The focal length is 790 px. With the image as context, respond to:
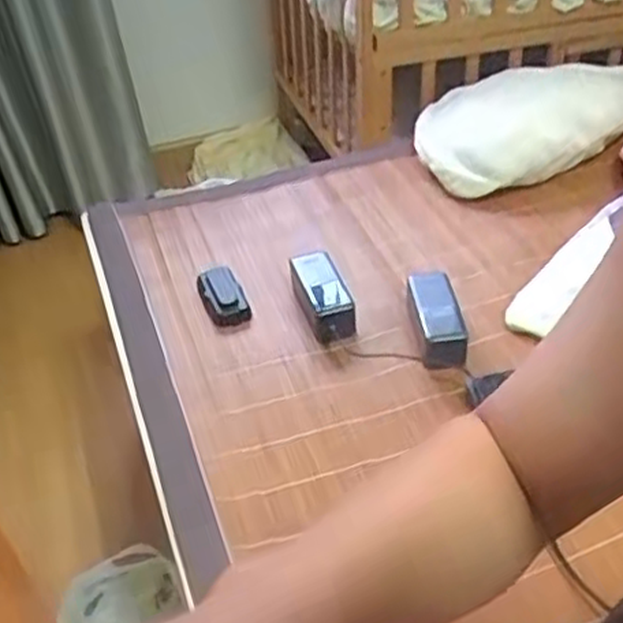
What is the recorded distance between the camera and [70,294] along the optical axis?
1370 mm

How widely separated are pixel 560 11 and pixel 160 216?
2.580ft

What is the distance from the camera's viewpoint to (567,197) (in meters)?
1.191

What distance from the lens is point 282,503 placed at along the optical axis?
829mm

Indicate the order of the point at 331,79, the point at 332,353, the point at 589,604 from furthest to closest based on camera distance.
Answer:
the point at 331,79
the point at 332,353
the point at 589,604

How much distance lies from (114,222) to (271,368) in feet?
1.133

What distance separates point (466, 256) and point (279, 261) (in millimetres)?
265

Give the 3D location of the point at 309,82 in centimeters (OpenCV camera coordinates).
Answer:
(-0.4, -47.2, 163.6)

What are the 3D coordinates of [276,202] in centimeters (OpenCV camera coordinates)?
(-5.4, -16.9, 123.0)

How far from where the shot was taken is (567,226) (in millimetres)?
1115

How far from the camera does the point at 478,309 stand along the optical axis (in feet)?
3.261

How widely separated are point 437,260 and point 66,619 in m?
0.668

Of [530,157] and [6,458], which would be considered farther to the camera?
[6,458]

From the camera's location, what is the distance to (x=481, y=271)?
1.066m

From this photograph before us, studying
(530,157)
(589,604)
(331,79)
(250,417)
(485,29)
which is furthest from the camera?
(331,79)

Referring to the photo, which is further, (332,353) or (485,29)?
(485,29)

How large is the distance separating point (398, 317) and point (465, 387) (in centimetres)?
21.2

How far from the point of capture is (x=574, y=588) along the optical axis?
2.207 feet

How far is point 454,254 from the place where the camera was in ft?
3.658

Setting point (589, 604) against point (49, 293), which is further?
point (49, 293)

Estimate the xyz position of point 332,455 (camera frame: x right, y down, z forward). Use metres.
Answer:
(0.023, 0.157, 0.859)

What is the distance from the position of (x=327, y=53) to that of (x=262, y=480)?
0.927 metres

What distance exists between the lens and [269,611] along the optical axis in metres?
0.279
